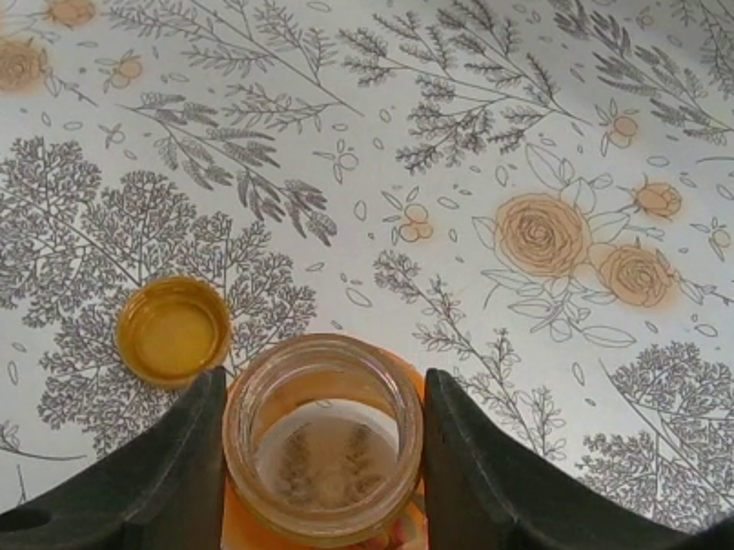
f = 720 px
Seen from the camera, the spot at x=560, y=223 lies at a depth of 29.8 centimetres.
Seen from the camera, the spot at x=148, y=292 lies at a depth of 25.8 centimetres.
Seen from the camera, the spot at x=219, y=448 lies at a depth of 11.0 centimetres.
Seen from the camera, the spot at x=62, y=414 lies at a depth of 24.5 centimetres.
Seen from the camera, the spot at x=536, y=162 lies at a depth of 31.0 centimetres.
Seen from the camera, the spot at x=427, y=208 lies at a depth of 29.5 centimetres.
